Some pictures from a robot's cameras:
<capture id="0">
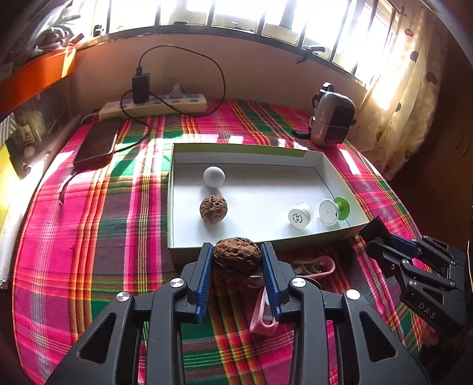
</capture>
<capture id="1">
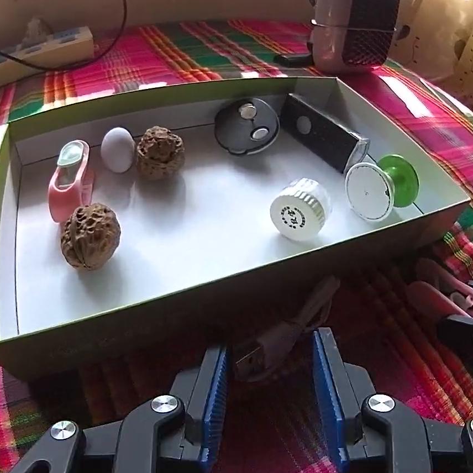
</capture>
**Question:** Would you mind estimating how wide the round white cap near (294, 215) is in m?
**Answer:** 0.031 metres

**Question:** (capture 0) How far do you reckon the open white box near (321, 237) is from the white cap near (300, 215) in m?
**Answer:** 0.035 metres

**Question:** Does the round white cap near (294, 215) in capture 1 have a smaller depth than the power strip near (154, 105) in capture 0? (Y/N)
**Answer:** Y

